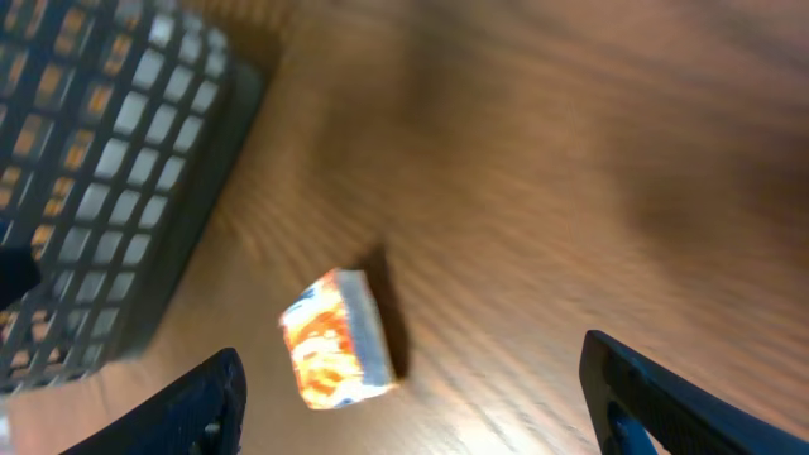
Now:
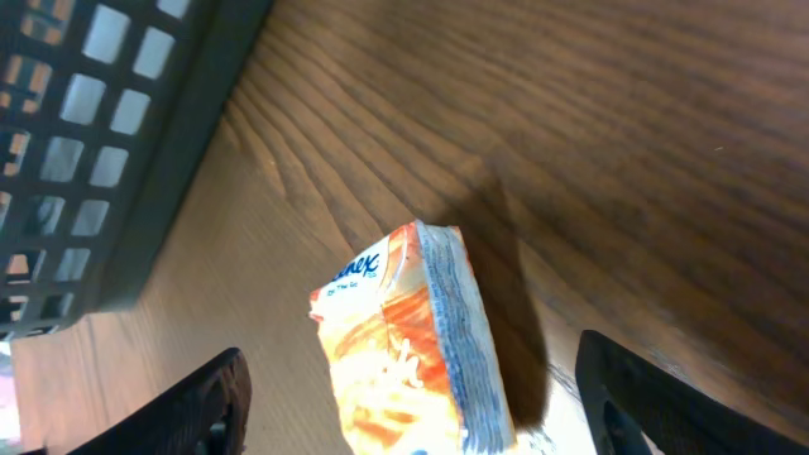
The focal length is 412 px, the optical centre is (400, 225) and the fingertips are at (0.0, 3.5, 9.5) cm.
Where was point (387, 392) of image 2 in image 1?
[323, 359]
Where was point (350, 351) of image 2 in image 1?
[302, 340]
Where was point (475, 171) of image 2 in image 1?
[372, 239]
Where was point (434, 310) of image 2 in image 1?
[345, 313]
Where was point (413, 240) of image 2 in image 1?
[333, 278]
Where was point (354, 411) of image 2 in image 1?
[308, 373]
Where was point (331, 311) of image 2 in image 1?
[291, 322]
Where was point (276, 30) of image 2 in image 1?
[250, 151]
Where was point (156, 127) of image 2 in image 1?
[167, 220]
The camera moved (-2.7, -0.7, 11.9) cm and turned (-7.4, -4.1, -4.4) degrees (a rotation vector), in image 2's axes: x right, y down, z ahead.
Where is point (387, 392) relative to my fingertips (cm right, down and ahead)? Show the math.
Same point in image 1: (323, 359)
Lens distortion: small
With the camera's turn undone = (323, 359) rotated by (7.4, 4.1, 4.4) degrees = (348, 296)
Shift in y = 296 − 392 = -96 px
Pixels from centre = 296 − 225 = 71 px
Depth = (focal length × move down − pixels from centre × move ahead) ÷ shift = (412 × (-0.7) − 71 × 11.9) ÷ (-96) = (-288.4 − 844.9) ÷ (-96) = -1133.3 ÷ (-96) = 11.8 cm
Right of the camera = (x − centre x) × depth ÷ focal length = (387 − 400) × 11.8 ÷ 412 = -0.4 cm
Down from the camera = (y − centre y) × depth ÷ focal length = (392 − 225) × 11.8 ÷ 412 = 4.8 cm
Offset = (right, down, depth) − fingertips = (-0.4, 4.8, 11.8) − (0.0, 3.5, 9.5) = (-0.4, 1.3, 2.3) cm
Would the fingertips close on that exact spot? no
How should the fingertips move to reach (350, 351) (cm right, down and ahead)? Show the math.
Same point in image 1: (302, 340)
Lens distortion: small
With the camera's turn undone = (302, 340) rotated by (7.4, 4.1, 4.4) degrees = (329, 277)
Shift in y = 277 − 351 = -74 px
Pixels from centre = 277 − 225 = 52 px
Depth = (focal length × move down − pixels from centre × move ahead) ÷ shift = (412 × (-0.7) − 52 × 11.9) ÷ (-74) = (-288.4 − 618.8) ÷ (-74) = -907.2 ÷ (-74) = 12.3 cm
Right of the camera = (x − centre x) × depth ÷ focal length = (350 − 400) × 12.3 ÷ 412 = -1.5 cm
Down from the camera = (y − centre y) × depth ÷ focal length = (351 − 225) × 12.3 ÷ 412 = 3.8 cm
Offset = (right, down, depth) − fingertips = (-1.5, 3.8, 12.3) − (0.0, 3.5, 9.5) = (-1.5, 0.3, 2.8) cm
Would the fingertips close on that exact spot? no
